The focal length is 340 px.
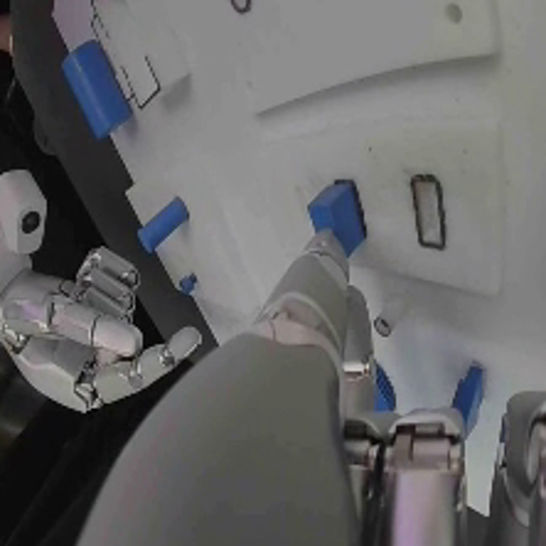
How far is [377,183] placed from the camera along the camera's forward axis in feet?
0.420

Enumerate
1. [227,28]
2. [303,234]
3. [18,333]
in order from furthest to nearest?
[18,333] > [303,234] > [227,28]

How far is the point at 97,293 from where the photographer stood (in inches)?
9.67

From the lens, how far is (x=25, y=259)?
0.795 ft

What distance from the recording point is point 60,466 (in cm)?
106.5

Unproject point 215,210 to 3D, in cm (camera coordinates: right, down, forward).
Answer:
(-4.0, -3.6, 23.8)

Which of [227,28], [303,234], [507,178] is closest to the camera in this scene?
[507,178]

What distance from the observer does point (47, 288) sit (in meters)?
0.217

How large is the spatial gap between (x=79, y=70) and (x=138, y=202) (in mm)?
120

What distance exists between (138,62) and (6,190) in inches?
5.77

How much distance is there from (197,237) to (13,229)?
147mm

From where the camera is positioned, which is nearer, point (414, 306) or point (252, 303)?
point (414, 306)

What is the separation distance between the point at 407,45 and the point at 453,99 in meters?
0.021

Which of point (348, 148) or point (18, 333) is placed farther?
point (18, 333)

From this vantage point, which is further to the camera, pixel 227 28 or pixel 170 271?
pixel 170 271

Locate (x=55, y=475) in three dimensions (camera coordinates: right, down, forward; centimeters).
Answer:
(-87.1, 58.0, 104.3)

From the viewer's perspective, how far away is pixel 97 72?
9.03 inches

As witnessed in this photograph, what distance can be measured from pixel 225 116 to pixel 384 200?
4.03 inches

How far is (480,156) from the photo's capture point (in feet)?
0.304

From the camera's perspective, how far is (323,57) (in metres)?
0.117

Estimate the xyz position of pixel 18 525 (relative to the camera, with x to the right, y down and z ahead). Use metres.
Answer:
(-1.049, 0.727, 0.943)

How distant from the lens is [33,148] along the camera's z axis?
92.4 centimetres
